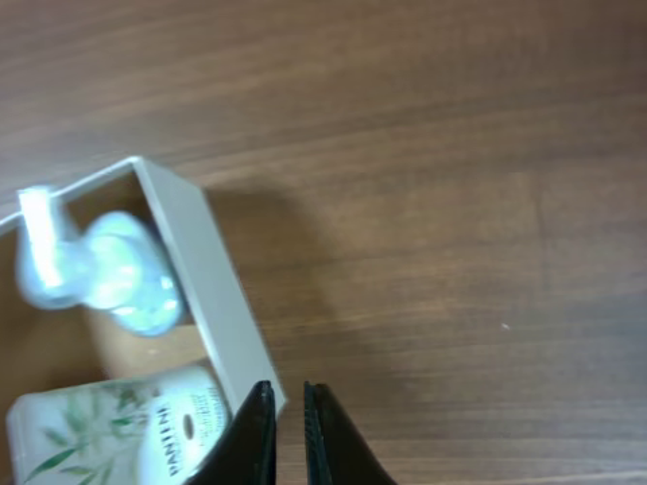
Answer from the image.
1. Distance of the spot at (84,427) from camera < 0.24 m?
Yes
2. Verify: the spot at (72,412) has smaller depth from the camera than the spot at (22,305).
Yes
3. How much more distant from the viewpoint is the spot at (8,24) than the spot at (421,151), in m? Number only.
0.052
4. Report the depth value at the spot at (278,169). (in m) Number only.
0.355
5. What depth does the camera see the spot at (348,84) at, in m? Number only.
0.355
